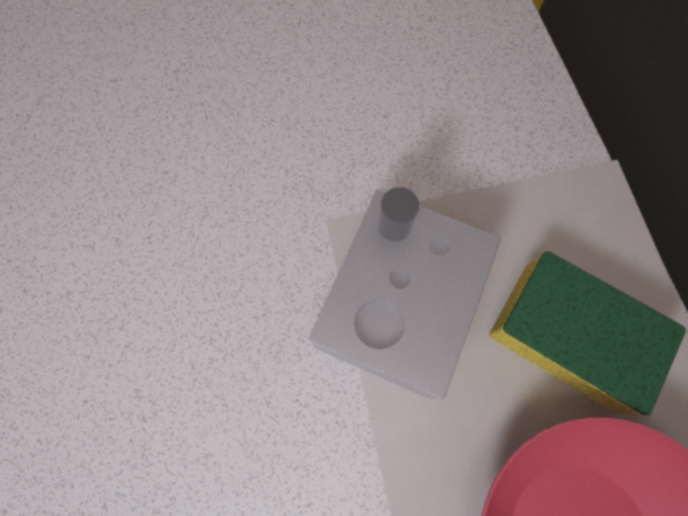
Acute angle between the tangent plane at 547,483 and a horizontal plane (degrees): 0
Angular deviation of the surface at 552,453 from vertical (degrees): 45
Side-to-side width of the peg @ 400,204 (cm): 2.5
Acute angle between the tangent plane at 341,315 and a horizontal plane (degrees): 0
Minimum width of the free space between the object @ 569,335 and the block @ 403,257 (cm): 2.8
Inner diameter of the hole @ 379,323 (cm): 3.4
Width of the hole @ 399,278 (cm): 1.5
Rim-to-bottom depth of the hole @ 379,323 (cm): 0.9
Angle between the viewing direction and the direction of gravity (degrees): 17
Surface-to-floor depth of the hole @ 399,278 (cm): 0.7
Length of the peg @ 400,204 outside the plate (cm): 3.7
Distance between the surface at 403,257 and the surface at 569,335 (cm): 13.3
